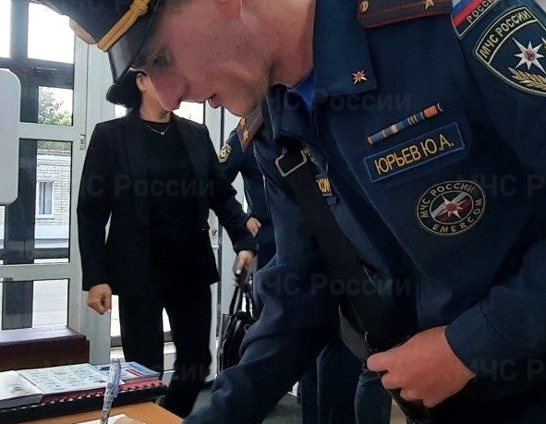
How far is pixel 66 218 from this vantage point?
3.78 m

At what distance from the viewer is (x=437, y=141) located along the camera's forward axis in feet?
2.64

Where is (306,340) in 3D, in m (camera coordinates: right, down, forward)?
(0.05, 0.19, 1.03)

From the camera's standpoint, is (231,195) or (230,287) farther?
(230,287)

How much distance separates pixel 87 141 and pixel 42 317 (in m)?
1.11

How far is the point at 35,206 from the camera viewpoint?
3.69 m

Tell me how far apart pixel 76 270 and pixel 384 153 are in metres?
3.17

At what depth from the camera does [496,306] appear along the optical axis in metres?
0.77

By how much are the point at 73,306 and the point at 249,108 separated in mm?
3089

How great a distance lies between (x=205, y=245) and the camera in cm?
260

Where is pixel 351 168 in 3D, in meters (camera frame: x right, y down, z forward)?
(0.09, -0.05, 0.86)

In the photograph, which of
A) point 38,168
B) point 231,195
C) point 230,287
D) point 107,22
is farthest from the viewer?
point 230,287

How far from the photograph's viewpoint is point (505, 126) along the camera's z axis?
794mm

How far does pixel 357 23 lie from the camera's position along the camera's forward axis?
0.86m

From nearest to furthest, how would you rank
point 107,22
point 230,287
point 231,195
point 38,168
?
point 107,22
point 231,195
point 38,168
point 230,287

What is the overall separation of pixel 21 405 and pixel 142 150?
1440mm

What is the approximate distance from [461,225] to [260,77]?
29 cm

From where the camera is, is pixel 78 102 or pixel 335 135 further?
pixel 78 102

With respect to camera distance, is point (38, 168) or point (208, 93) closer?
point (208, 93)

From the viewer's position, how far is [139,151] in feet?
8.27

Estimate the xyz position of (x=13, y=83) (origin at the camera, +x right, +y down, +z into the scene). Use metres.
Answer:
(-0.62, -0.31, 1.60)

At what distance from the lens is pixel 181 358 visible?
2645mm

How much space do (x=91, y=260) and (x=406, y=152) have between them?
1861 mm
